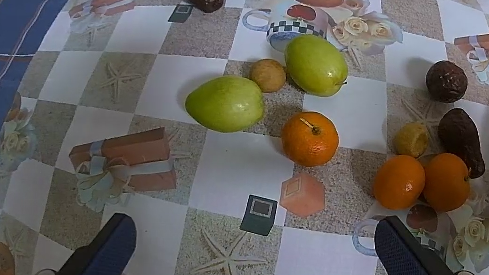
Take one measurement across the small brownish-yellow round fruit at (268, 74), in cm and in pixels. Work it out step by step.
Physical span ~ 2.7 cm
Edges: (256, 61), (281, 88)
Apparent span = sqrt((281 - 256)**2 + (88 - 61)**2) = 37 px
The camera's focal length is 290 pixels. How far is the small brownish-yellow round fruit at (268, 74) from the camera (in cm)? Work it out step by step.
Distance = focal length * physical span / apparent span = 290 * 2.7 / 37 = 21.2 cm
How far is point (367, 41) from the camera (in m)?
0.234
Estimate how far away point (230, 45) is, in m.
0.244
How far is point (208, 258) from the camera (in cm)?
17.9
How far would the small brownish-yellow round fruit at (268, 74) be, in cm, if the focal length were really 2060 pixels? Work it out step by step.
Distance = focal length * physical span / apparent span = 2060 * 2.7 / 37 = 150.3 cm
